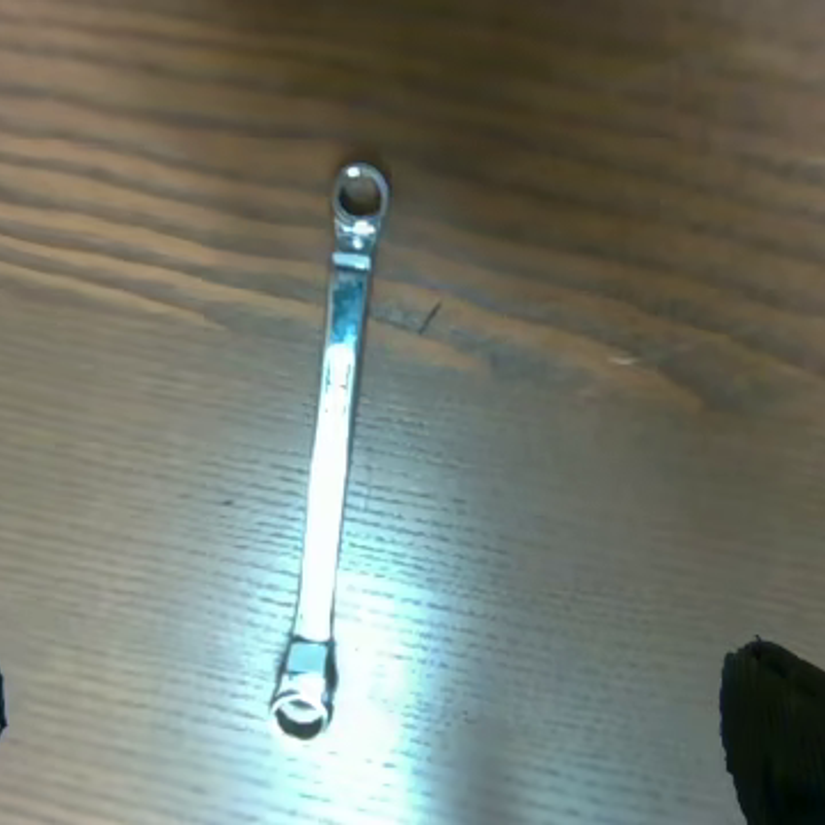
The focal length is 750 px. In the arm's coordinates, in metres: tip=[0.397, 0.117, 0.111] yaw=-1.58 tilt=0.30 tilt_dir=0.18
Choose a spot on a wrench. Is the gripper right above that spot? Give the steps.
Wrench: pixel (333, 436)
Where the gripper would land: (382, 462)
Error right in the picture ~ -0.014 m
Error up in the picture ~ 0.008 m
Picture right, in the arm's axes = (cos(yaw), sin(yaw)) = (cos(-1.58), sin(-1.58)) = (-0.009, -1.000)
Picture up, in the arm's axes = (-sin(yaw), cos(yaw)) = (1.000, -0.009)
Move = error right * picture right + error up * picture up = -0.014 * (-0.009, -1.000) + 0.008 * (1.000, -0.009) = (0.008, 0.014) m
Goal = tip + move = (0.397, 0.117) + (0.008, 0.014) = (0.405, 0.131) m
Distance to move = sqrt(0.008**2 + 0.014**2) = 0.016 m
Lined up (within 0.02 m)? 0.016 < 0.02, so yes
